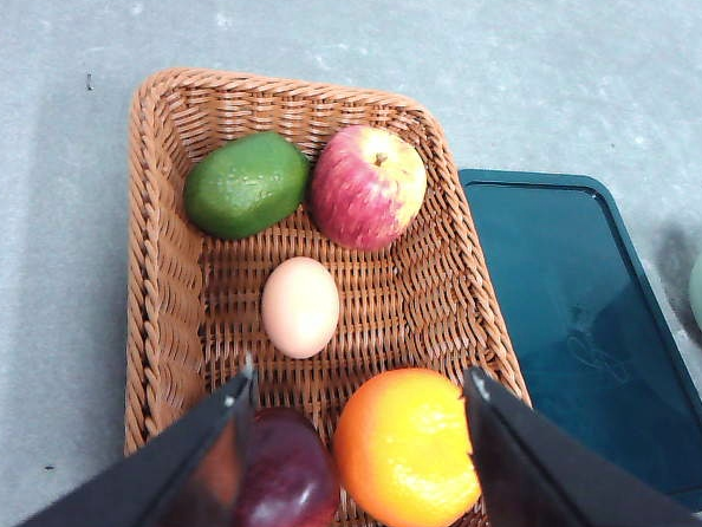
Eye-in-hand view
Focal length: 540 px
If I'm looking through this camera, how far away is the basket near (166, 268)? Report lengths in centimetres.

Estimated at 27.5 cm.

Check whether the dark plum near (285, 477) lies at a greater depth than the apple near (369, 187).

No

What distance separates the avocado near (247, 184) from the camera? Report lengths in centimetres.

The depth is 30.2 cm.

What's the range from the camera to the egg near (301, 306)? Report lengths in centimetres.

Somewhere near 29.3 cm.

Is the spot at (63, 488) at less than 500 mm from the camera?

Yes

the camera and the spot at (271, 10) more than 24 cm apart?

Yes

